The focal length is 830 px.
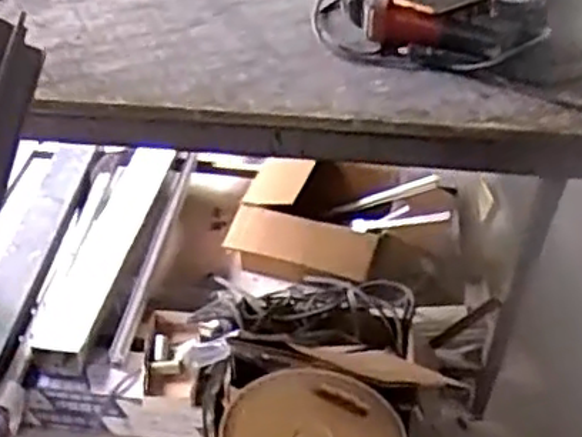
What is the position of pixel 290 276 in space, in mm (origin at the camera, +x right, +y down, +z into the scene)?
(-4, 133, 1914)

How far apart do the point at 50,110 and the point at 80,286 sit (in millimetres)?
992

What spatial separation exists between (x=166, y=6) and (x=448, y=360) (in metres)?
0.849

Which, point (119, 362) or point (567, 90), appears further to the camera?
point (119, 362)

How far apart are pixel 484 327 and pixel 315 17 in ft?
2.287

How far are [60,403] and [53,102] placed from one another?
27.17 inches

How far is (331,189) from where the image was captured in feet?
6.476

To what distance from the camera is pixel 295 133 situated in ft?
3.583

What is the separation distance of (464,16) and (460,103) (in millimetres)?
118

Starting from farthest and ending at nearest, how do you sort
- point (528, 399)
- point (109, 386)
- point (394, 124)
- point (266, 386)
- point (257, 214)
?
point (257, 214) > point (528, 399) > point (109, 386) > point (266, 386) > point (394, 124)

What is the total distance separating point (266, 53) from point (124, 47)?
0.211 metres

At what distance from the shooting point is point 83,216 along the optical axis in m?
1.932

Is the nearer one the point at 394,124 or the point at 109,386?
the point at 394,124

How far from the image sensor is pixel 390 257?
1.862 m

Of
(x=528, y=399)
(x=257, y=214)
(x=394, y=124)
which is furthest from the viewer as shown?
(x=257, y=214)

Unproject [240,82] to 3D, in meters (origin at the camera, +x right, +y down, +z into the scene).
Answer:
(-0.074, -0.193, 1.201)

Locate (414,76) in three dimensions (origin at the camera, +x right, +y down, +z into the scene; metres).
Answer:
(0.163, -0.190, 1.170)

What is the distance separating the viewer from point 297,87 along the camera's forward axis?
1.146 meters

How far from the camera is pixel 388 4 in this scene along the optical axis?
1181mm

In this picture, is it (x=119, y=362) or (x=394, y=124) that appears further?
(x=119, y=362)

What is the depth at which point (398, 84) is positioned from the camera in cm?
116.8

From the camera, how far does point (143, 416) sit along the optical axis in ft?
5.078

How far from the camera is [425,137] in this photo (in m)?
1.080
